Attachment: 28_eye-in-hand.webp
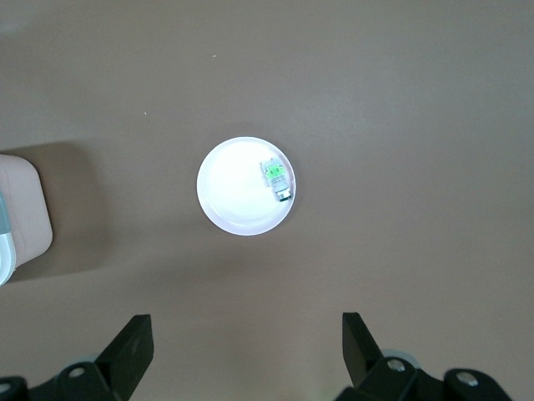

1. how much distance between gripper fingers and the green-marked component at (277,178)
43.5 cm
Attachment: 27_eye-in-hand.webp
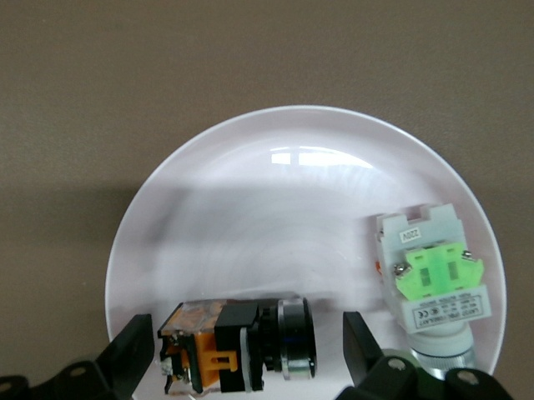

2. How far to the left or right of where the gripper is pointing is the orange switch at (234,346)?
Left 0.4 cm
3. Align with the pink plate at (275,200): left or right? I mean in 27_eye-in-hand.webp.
Right
